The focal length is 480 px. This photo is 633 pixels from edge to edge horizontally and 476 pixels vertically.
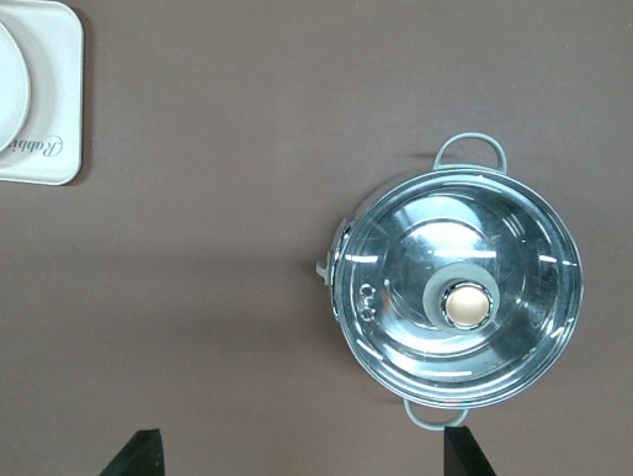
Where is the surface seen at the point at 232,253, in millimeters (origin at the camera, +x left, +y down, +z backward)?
(108, 20, -617)

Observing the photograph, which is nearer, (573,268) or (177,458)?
(573,268)

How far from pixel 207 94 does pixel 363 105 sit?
0.635 feet

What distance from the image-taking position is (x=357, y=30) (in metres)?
0.577

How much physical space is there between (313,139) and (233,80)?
0.399 ft

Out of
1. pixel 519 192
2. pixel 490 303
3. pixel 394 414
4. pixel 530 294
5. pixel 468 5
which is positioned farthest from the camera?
pixel 394 414

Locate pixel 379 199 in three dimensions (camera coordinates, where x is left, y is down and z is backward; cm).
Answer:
(-6.5, -3.9, -49.1)

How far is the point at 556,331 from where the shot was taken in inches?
18.72

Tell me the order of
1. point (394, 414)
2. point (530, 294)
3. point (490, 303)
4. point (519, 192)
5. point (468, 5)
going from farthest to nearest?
point (394, 414), point (468, 5), point (530, 294), point (519, 192), point (490, 303)

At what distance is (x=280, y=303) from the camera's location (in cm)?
61.7

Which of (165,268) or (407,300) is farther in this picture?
(165,268)

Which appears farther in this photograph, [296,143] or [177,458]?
[177,458]

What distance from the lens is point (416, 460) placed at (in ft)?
2.025

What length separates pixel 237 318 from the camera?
624mm

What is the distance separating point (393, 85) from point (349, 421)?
1.415ft

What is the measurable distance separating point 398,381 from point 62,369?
46.6 centimetres

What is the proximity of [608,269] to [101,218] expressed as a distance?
64.7 cm

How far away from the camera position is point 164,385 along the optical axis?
2.110ft

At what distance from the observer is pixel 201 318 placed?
62.9cm

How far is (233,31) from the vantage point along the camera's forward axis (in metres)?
0.592

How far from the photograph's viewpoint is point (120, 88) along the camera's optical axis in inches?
24.12

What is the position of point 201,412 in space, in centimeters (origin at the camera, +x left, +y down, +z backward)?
(15.6, 23.7, -64.1)
